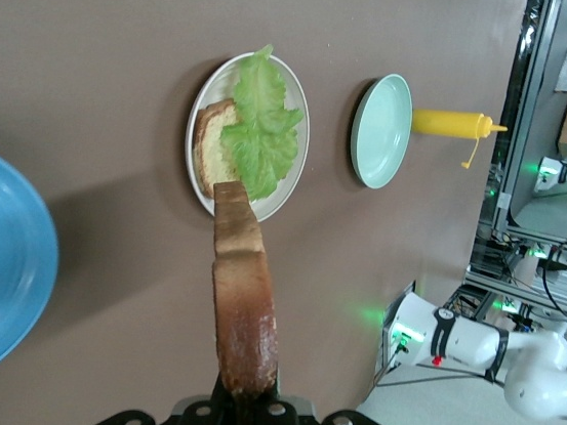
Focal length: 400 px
more distant of point <257, 111> / point <349, 232> - Point <349, 232>.
3D dist point <349, 232> to point <433, 404> - 0.595 meters.
point <193, 408> ↔ point <257, 111> distance - 0.374 meters.
point <452, 391> ↔ point <490, 96> distance - 0.922 meters.
point <490, 96> depth - 1.312 meters.
camera range to point <193, 408> - 0.116 meters.
depth reading for point <452, 391> - 1.047 meters.
measured depth of point <433, 404> - 1.025 meters.
